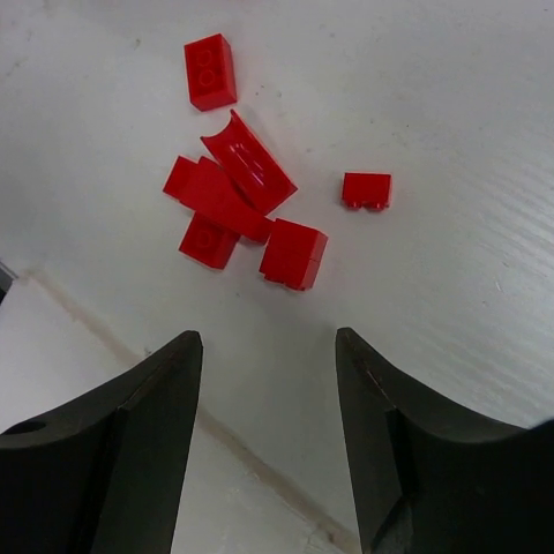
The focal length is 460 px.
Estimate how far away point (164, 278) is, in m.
0.18
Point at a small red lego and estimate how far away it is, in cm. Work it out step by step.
Pixel: (210, 77)
Opposite edges: (205, 38), (215, 107)
Span in pixels = √((215 − 205)² + (107 − 38)²) = 70 px
Actual span ≈ 2.6 cm
Depth = focal length × actual span / span in pixels = 460 × 2.6 / 70 = 17.1 cm
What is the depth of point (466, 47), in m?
0.15
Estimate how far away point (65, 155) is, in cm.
20.1
